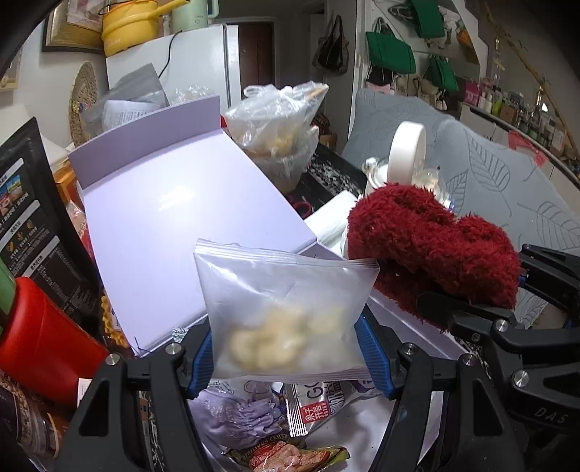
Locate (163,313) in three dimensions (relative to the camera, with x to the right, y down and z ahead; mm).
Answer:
(-110, 59, 168)

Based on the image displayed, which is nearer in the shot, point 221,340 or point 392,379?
point 392,379

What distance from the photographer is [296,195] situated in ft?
1.39

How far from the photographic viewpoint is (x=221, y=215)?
0.742 feet

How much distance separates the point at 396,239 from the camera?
90 millimetres

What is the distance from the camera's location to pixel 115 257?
172 mm

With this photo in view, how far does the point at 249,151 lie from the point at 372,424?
37.2 centimetres

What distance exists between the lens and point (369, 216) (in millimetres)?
100

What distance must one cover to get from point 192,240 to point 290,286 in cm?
14.5

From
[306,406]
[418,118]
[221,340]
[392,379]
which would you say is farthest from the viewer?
[418,118]

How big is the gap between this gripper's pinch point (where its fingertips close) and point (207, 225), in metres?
0.13

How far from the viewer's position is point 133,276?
17.2 cm

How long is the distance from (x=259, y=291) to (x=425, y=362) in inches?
2.92

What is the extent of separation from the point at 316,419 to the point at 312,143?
41.2 cm

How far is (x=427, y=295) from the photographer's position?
92 mm

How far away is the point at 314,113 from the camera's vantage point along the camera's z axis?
0.34 metres

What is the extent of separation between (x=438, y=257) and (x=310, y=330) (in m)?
0.06

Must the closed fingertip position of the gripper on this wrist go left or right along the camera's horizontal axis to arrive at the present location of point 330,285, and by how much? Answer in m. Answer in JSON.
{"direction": "right", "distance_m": 0.019}

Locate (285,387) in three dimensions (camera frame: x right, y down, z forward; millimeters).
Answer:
(-3, 101, 137)

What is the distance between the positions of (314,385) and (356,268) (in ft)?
0.31

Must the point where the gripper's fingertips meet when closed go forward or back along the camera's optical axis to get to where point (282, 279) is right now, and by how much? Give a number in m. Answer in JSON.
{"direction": "back", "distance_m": 0.032}

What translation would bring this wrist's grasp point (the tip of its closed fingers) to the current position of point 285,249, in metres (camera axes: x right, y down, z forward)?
(-0.004, -0.031, 0.099)

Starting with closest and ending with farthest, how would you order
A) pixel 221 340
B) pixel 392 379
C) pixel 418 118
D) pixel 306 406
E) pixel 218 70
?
pixel 392 379
pixel 221 340
pixel 306 406
pixel 418 118
pixel 218 70

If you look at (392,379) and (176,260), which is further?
(176,260)

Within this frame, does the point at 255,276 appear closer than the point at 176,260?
Yes

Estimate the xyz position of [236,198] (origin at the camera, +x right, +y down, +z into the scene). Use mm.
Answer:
(-59, -53, 241)

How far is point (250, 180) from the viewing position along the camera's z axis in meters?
0.26
